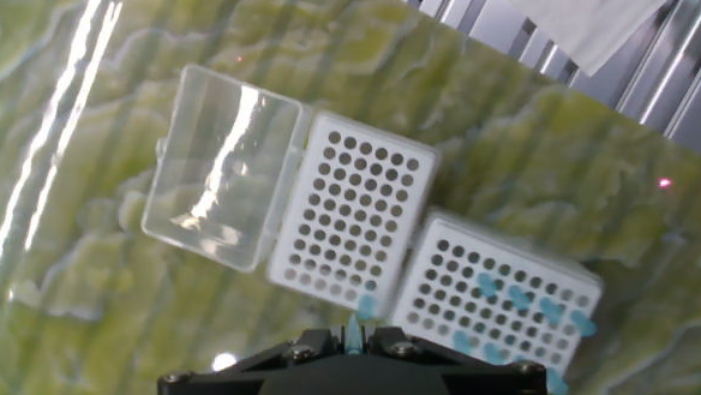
Q: Is the surface at (558, 190) nearer than 60 centimetres to the camera or not? True or false?
A: True.
Q: Can you estimate how far the surface at (490, 83) is from the surface at (315, 142) (cm)? Digits only.
A: 13.3
Q: Distance, the surface at (558, 190) to the surface at (67, 349) (cm)? Digits only.
A: 39.0
Q: The surface at (485, 208) is how far from the camera (cm)? Digits only.
A: 38.8
Q: Need depth of the surface at (67, 349) from the camera. Give it in cm. Digits only.
A: 43.0
Q: If you stretched a string from the surface at (12, 54) straight to the surface at (508, 353), how long would it be (cm)? Digits only.
A: 39.9
Q: Which is farther away in this picture, the surface at (508, 353) or the surface at (12, 54)?
A: surface at (12, 54)
